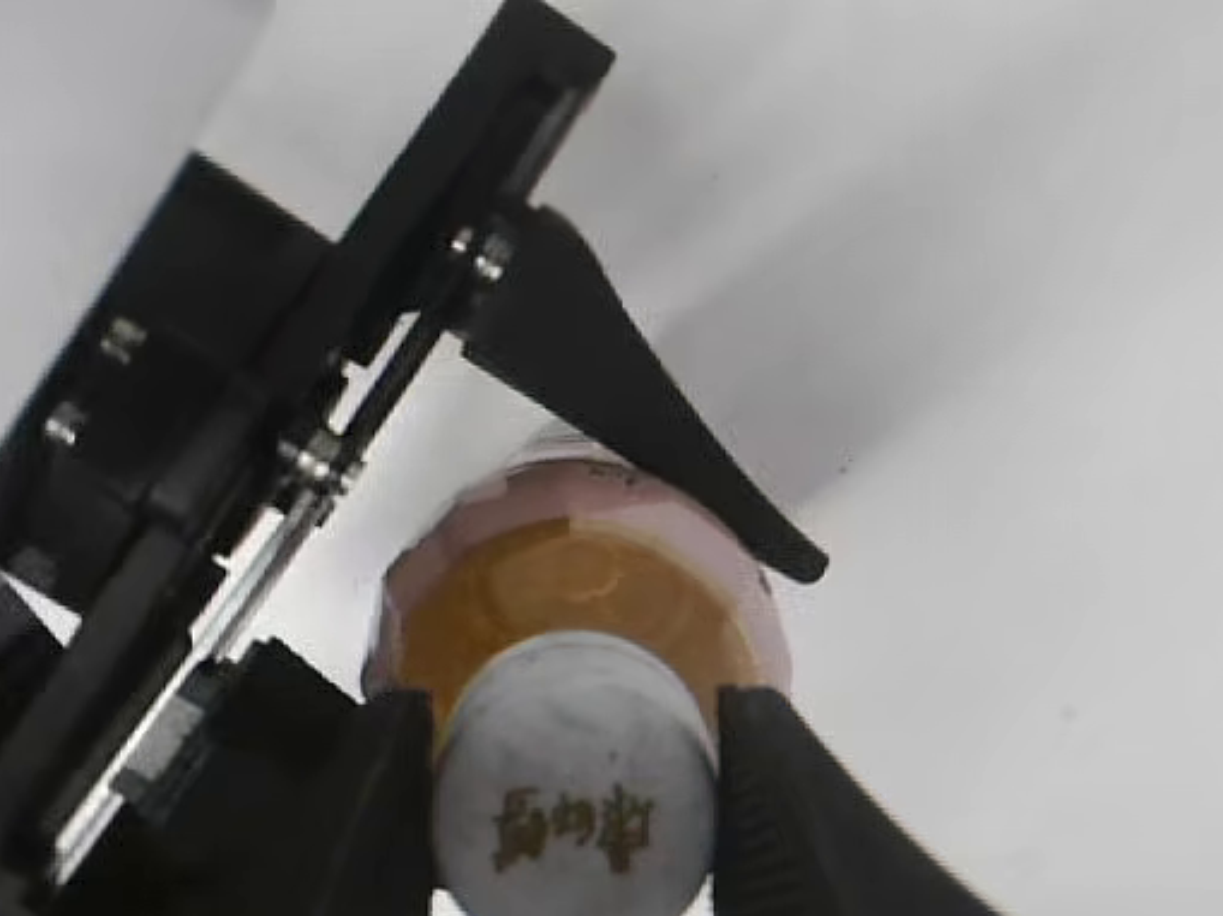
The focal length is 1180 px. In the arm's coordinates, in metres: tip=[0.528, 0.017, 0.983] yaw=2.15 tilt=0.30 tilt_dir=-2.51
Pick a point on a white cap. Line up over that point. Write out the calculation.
White cap: pixel (573, 818)
Going straight down, the gripper lands at: (578, 781)
Offset right in the image ≈ -0.001 m
Offset up in the image ≈ -0.001 m
Image right, in the arm's axes = (cos(yaw), sin(yaw)) = (cos(2.15), sin(2.15)) = (-0.547, 0.837)
Image up, in the arm's axes = (-sin(yaw), cos(yaw)) = (-0.837, -0.547)
Move = offset right × image right + offset up × image up = -0.001 × (-0.547, 0.837) + (-0.001) × (-0.837, -0.547) = (0.001, 0.000) m
New position = tip + move = (0.528, 0.017) + (0.001, 0.000) = (0.529, 0.017) m
Distance to move = √(0.001² + 0.000²) = 0.001 m
Lined up already (within 0.02 m)? 0.001 < 0.02, so yes
